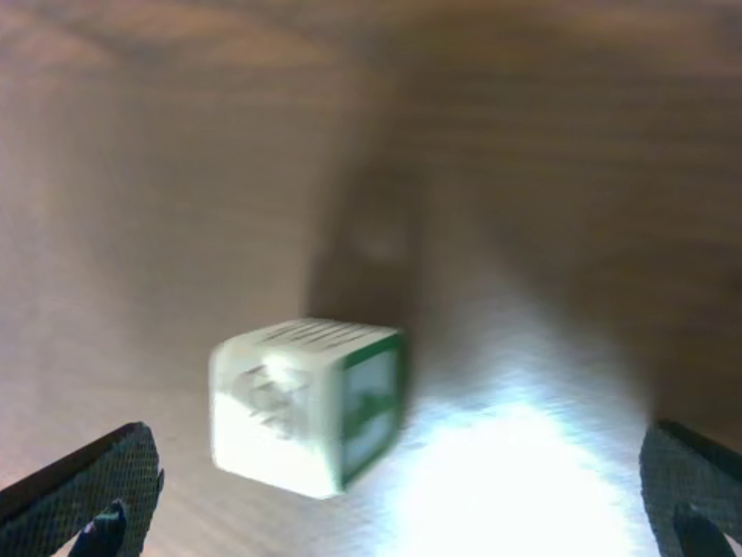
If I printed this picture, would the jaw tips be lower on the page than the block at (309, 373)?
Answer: yes
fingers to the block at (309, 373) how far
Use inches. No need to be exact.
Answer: 1
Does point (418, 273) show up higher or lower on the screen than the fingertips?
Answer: higher
